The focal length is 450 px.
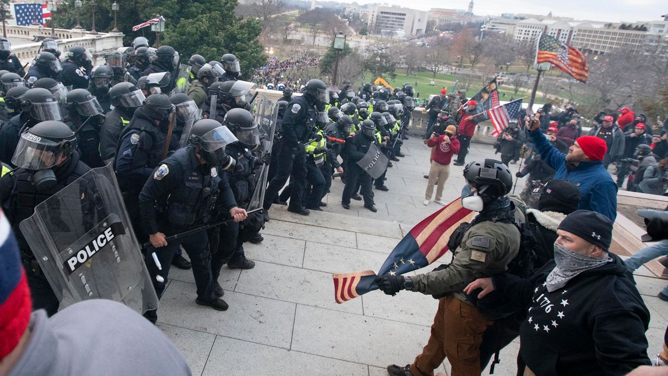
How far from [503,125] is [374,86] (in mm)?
7673

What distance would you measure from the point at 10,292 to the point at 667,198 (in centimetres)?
1146

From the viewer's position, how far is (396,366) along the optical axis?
396 centimetres

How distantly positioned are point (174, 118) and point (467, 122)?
10.2m

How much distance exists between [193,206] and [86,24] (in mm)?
28818

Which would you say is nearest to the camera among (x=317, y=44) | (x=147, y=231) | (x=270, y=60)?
(x=147, y=231)

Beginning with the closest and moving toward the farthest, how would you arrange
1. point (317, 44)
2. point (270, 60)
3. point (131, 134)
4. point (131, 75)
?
point (131, 134) → point (131, 75) → point (270, 60) → point (317, 44)

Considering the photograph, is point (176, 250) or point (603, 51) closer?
point (176, 250)

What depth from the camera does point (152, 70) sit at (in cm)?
868

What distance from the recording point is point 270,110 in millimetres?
6461

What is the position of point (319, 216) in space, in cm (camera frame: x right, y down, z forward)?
(-25, 47, 751)

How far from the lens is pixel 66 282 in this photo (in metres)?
2.93

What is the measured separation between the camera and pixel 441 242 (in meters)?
3.99

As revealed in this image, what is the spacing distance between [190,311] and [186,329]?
30 centimetres

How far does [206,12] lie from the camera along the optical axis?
2222cm

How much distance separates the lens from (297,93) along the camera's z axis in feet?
58.0

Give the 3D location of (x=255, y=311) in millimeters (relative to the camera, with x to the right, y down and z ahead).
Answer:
(-804, 1274, 4645)

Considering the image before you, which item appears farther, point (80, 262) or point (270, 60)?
point (270, 60)

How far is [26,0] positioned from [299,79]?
34.6 metres

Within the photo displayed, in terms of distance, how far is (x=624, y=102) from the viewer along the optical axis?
24406mm

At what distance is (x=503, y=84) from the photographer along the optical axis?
176 feet

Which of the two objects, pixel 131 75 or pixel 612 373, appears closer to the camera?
pixel 612 373

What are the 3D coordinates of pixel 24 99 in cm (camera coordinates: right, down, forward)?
(-332, -95, 484)
